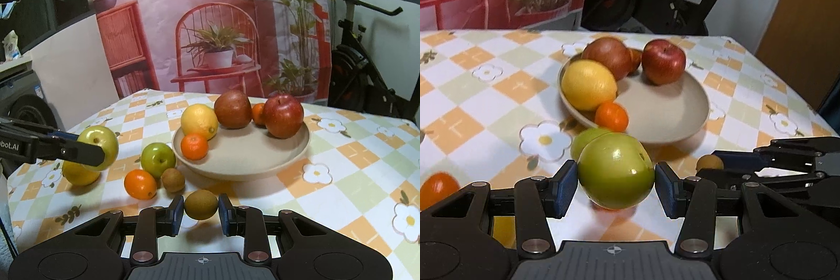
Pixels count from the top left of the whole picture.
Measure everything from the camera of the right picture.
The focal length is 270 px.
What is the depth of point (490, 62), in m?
0.363
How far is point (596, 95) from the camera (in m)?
0.289
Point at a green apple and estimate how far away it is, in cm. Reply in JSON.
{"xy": [616, 171], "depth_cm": 13.4}
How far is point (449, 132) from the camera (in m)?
0.251
